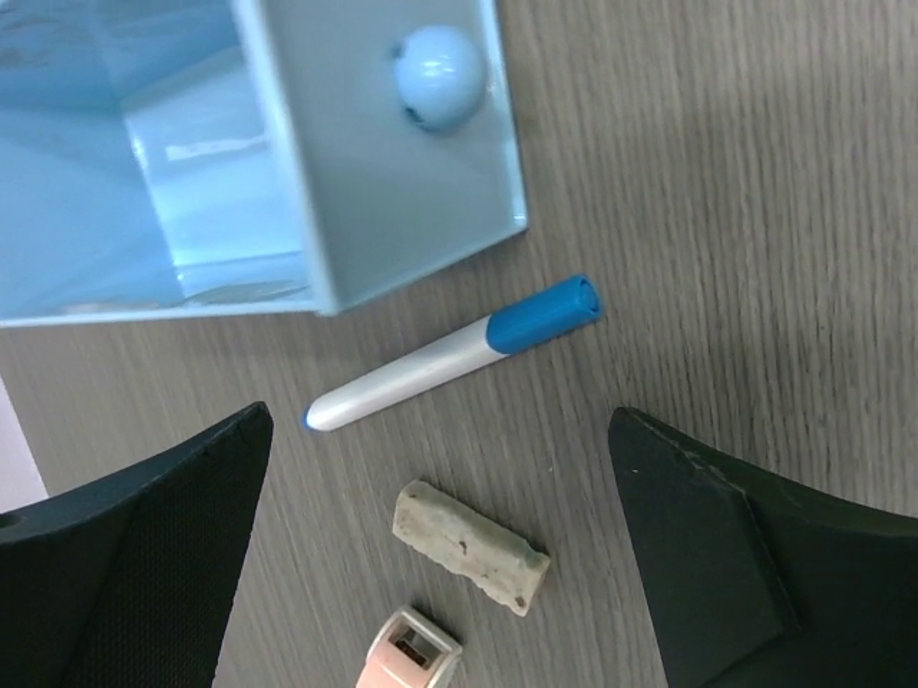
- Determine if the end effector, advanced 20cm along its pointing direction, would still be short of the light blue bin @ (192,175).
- no
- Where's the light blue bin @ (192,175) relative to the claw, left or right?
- left
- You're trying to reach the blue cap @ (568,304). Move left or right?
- right
